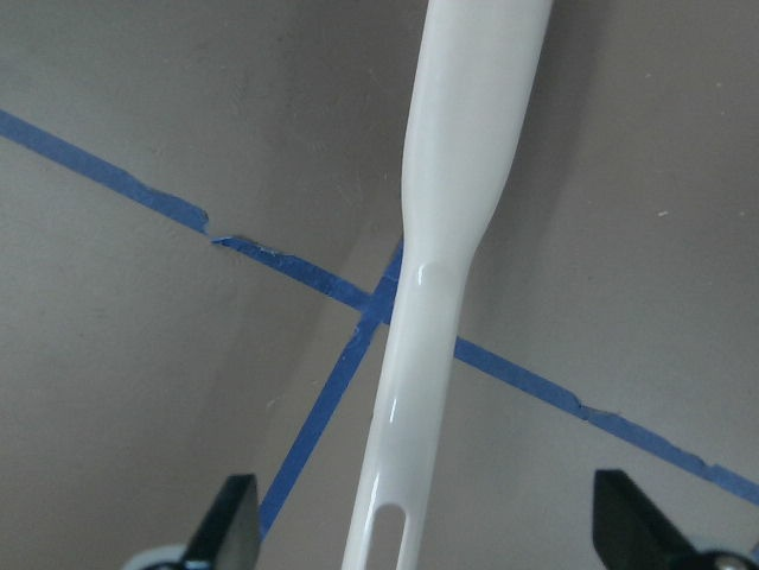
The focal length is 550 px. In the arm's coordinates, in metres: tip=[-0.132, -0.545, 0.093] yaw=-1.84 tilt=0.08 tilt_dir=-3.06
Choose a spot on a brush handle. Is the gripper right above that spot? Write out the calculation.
Brush handle: pixel (480, 44)
Where the gripper would land: (415, 444)
Error right in the picture ≈ 0.024 m
Error up in the picture ≈ 0.128 m
Picture right, in the arm's axes = (cos(yaw), sin(yaw)) = (cos(-1.84), sin(-1.84)) = (-0.266, -0.964)
Picture up, in the arm's axes = (-sin(yaw), cos(yaw)) = (0.964, -0.266)
Move = error right × picture right + error up × picture up = 0.024 × (-0.266, -0.964) + 0.128 × (0.964, -0.266) = (0.117, -0.057) m
New position = tip + move = (-0.132, -0.545) + (0.117, -0.057) = (-0.015, -0.602) m
Distance to move = √(0.117² + (-0.057)²) = 0.130 m
Lined up (within 0.02 m)? 0.130 ≥ 0.02, so no
